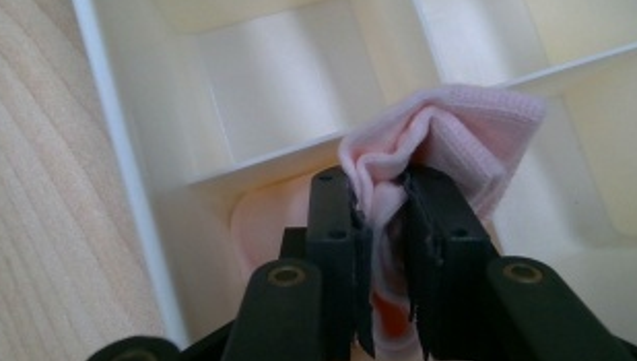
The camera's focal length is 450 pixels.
Operator: does the surface at (89, 153) exceed 9 centimetres in distance from the camera
(Y/N)
Robot: Y.
Operator: does the surface at (633, 67) exceed 30 centimetres in distance from the camera
(Y/N)
Robot: N.
Operator: does the surface at (570, 21) exceed 9 centimetres in distance from the camera
(Y/N)
Robot: Y.
